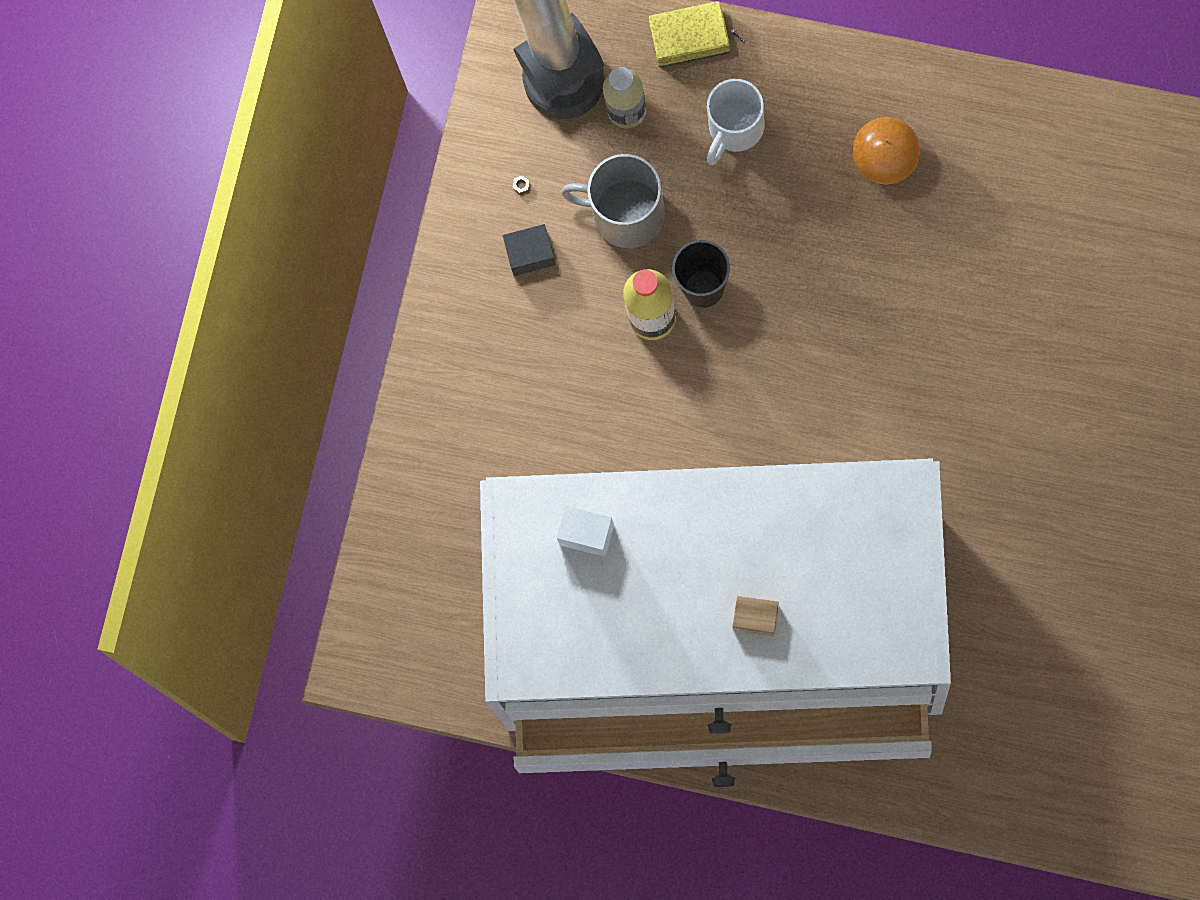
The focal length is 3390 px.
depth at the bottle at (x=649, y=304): 4.10 metres.
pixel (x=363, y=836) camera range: 4.89 metres.
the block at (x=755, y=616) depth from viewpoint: 3.84 metres.
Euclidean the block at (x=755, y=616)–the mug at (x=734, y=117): 0.76 metres.
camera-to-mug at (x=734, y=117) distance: 4.29 metres.
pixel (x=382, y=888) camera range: 4.87 metres.
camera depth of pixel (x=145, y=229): 5.09 metres.
